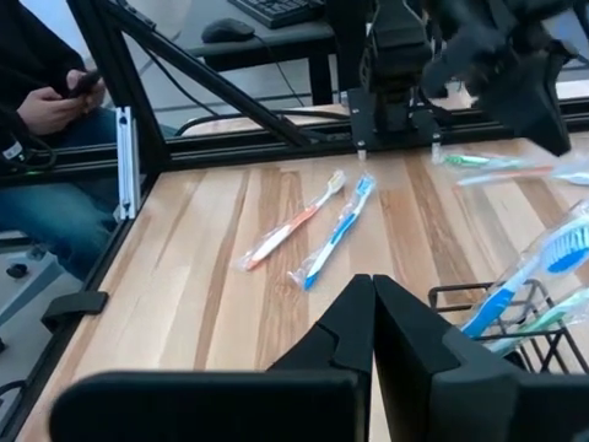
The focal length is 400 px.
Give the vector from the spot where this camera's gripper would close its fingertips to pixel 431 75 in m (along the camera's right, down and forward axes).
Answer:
(0.074, -0.120, 0.161)

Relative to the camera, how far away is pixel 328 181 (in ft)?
1.773

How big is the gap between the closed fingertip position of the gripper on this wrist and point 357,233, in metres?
0.350

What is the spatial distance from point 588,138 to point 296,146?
423mm

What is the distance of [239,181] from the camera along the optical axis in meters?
0.575

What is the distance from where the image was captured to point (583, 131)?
1.782 ft

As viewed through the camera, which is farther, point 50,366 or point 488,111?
point 50,366

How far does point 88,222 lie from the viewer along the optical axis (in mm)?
1007

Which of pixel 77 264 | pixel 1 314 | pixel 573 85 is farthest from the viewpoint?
pixel 1 314

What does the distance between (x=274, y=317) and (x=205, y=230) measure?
17.0cm

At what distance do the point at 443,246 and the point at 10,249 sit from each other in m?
1.317

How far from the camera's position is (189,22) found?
1.040 metres

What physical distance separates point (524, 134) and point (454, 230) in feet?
0.511

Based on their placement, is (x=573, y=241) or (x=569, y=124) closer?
(x=573, y=241)

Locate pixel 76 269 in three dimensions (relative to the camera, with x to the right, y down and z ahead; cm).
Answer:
(-56.7, 12.7, 109.5)

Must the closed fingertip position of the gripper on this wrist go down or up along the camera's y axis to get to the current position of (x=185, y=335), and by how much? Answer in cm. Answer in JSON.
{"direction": "down", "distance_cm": 8.9}

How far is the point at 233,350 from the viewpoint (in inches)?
14.26

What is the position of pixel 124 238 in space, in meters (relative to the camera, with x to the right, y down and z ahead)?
(-0.209, 0.022, 0.514)

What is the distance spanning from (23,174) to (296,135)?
42.0 cm

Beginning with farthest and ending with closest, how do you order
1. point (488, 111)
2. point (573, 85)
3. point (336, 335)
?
1. point (573, 85)
2. point (488, 111)
3. point (336, 335)

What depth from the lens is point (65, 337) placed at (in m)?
0.404

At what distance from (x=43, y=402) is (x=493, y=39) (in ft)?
1.518

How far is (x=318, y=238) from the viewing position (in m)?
0.459

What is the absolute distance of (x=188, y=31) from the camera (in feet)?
3.212

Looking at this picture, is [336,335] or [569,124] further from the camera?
[569,124]

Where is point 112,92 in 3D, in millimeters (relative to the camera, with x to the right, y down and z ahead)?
(-237, -168, 543)

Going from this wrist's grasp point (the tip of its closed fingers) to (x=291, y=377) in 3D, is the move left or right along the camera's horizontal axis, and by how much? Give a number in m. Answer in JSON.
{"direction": "left", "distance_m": 0.022}
